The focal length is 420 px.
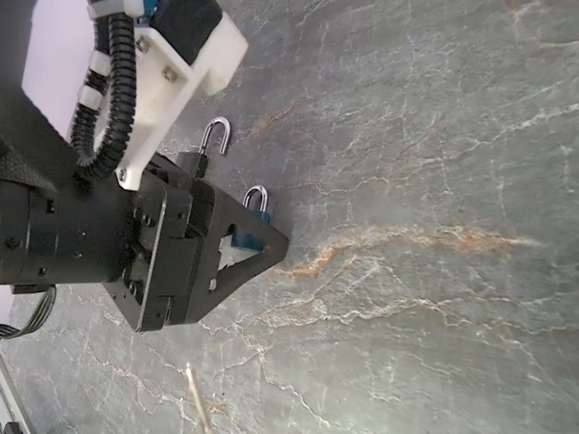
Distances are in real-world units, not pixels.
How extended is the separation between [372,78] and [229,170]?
11.8cm

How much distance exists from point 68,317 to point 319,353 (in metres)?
0.33

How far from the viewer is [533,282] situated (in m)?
0.18

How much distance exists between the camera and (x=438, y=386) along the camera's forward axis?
18.8 centimetres

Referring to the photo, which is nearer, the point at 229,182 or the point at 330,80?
the point at 330,80

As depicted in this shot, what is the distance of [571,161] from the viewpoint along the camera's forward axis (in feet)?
0.61

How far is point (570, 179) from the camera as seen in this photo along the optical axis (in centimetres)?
18.5

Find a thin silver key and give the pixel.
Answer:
[203,415]

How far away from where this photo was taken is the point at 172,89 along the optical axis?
0.587 feet

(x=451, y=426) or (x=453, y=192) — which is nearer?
(x=451, y=426)

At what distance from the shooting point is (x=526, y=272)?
0.18 metres

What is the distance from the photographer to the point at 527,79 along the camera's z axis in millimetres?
206

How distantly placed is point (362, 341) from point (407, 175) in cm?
8.2

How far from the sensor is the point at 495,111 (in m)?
0.21

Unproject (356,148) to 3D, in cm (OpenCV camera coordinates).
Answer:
(3.6, -3.6, 25.0)

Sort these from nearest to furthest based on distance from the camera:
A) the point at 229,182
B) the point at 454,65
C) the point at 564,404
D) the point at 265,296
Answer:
the point at 564,404, the point at 454,65, the point at 265,296, the point at 229,182

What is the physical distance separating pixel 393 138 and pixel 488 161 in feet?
0.16

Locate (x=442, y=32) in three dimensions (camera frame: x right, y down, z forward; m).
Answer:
(0.076, -0.089, 0.239)
